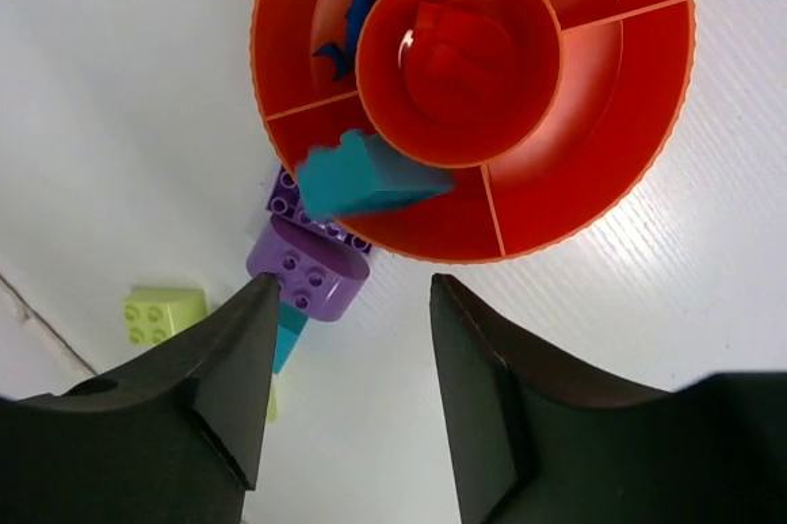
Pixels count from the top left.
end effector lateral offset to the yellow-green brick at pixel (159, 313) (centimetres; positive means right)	-12
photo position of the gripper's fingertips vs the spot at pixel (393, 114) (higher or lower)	lower
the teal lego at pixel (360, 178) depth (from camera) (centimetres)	18
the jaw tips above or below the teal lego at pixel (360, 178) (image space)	below
